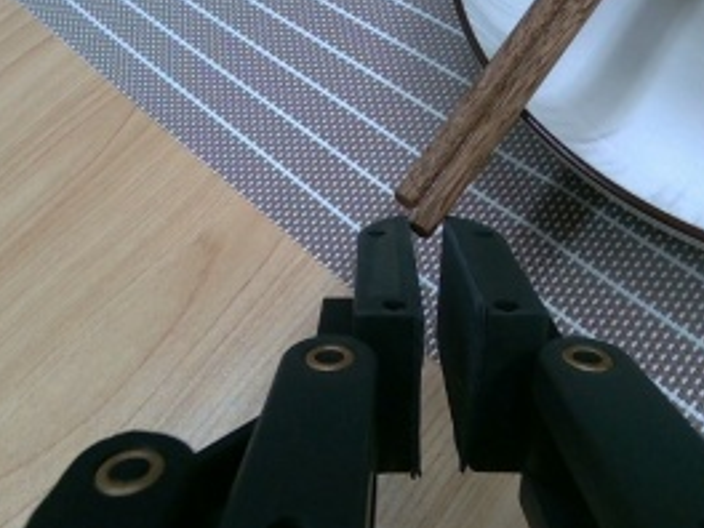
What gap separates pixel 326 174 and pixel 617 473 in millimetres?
112

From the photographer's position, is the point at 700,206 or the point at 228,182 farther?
the point at 228,182

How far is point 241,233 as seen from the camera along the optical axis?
151 mm

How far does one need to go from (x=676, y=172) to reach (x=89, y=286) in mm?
145

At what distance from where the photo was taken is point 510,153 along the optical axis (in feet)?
0.470

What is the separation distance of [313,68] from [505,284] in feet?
0.365

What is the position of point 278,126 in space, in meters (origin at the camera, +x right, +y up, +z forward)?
(-0.020, 0.039, 0.163)

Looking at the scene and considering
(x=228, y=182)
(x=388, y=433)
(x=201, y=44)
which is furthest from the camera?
(x=201, y=44)

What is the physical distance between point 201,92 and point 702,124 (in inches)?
5.31

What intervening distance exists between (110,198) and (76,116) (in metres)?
0.038

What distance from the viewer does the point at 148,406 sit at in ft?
0.450

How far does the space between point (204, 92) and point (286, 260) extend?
0.065 metres

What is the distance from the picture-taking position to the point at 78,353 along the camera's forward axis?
147mm

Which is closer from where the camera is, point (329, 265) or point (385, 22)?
point (329, 265)

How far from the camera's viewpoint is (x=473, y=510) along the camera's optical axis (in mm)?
113

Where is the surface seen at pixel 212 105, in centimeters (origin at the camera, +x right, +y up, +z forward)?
(-4.1, 4.7, 17.2)

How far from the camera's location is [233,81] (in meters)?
0.174

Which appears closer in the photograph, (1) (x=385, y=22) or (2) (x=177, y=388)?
(2) (x=177, y=388)

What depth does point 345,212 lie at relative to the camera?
0.147 metres

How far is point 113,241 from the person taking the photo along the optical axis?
0.159 metres

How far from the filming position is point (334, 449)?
58mm

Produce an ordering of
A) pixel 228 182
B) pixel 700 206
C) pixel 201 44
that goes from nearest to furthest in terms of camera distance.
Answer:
pixel 700 206 → pixel 228 182 → pixel 201 44

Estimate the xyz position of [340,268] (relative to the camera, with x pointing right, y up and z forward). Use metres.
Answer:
(-0.003, -0.001, 0.141)
